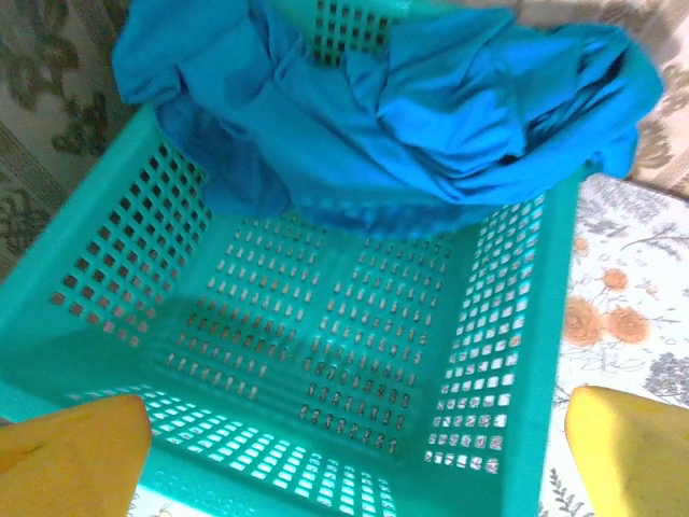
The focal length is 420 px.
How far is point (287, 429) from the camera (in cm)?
26.9
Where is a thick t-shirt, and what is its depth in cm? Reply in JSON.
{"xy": [409, 129], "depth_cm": 25.1}
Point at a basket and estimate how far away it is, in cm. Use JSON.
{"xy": [98, 280], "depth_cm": 24.1}
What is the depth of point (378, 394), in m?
0.29
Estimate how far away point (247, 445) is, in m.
0.22
